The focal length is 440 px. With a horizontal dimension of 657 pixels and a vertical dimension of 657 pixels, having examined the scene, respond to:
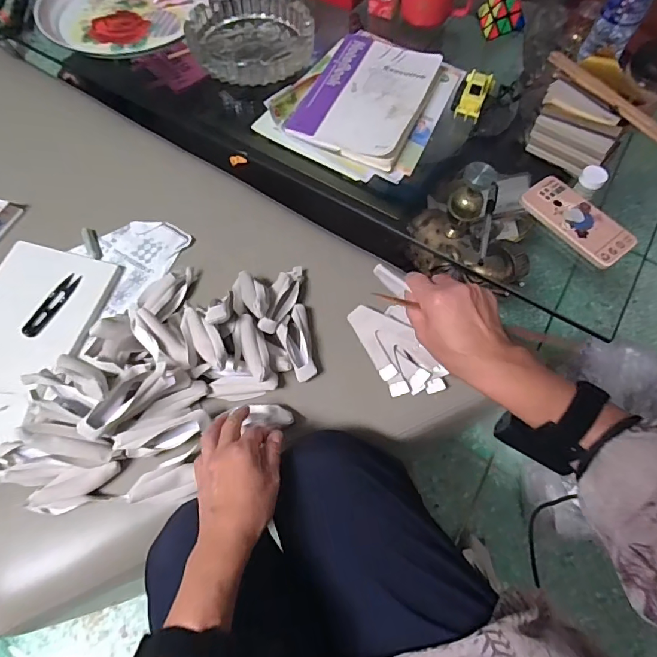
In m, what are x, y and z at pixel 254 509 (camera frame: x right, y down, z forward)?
(-0.063, 0.154, 0.373)

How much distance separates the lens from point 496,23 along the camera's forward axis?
83.8cm

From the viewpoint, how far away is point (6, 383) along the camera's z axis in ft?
1.85

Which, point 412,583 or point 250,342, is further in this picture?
point 250,342

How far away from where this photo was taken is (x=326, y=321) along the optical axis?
0.62 meters

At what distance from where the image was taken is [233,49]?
31.53 inches

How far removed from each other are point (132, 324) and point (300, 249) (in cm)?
26.9

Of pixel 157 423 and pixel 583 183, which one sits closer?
pixel 157 423

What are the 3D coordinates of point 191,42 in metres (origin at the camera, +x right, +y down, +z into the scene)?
(-0.224, -0.469, 0.720)

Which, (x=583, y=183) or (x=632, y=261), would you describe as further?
(x=632, y=261)

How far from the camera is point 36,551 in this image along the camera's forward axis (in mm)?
499

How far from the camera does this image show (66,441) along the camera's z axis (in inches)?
18.98

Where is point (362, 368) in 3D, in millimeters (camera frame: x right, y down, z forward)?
(46, 53, 584)

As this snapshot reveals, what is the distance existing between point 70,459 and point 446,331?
1.396 ft

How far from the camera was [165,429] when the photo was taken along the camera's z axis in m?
0.51

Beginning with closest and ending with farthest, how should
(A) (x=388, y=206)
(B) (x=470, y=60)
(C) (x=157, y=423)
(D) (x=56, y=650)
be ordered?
(C) (x=157, y=423) → (D) (x=56, y=650) → (B) (x=470, y=60) → (A) (x=388, y=206)

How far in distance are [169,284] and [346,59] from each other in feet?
1.62

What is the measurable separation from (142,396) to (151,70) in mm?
1144

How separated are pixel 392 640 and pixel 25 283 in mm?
634

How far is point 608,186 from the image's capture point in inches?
52.16

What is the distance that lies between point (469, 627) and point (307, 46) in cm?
83.7

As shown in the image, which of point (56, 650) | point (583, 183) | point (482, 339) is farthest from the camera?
point (56, 650)

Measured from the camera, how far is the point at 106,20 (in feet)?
2.71
